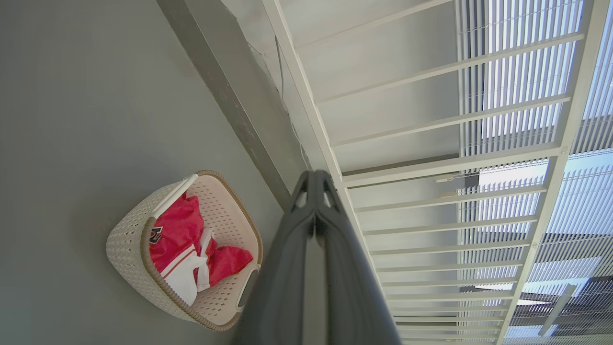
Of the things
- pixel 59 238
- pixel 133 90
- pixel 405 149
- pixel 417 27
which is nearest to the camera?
pixel 59 238

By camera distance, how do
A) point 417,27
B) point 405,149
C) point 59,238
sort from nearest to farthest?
point 59,238 < point 417,27 < point 405,149

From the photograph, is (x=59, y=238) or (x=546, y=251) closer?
(x=59, y=238)

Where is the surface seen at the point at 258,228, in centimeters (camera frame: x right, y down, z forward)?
(-16.8, 22.4, 82.6)

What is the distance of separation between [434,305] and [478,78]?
147.9 centimetres

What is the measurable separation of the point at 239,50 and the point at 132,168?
525 mm

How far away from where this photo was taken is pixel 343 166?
1.292 meters

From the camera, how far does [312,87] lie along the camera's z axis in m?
1.065

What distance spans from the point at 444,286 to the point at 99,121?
180.7cm

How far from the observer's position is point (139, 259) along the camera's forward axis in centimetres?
33.2

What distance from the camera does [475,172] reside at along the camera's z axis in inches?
39.58

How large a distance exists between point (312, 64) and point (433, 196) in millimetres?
900

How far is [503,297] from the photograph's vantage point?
1253mm

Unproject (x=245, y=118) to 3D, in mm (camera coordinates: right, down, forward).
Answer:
(-197, -152, 762)

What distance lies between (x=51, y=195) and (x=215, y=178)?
0.255 meters

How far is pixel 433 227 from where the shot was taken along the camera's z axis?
1.129 m

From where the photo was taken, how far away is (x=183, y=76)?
63.2 cm

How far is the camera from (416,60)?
0.926 metres

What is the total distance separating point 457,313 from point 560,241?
761mm

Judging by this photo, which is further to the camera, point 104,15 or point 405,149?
point 405,149

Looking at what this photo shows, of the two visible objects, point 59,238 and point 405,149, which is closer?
point 59,238

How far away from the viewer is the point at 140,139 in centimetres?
49.3

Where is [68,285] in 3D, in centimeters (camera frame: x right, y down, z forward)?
(-36.8, 18.7, 33.8)
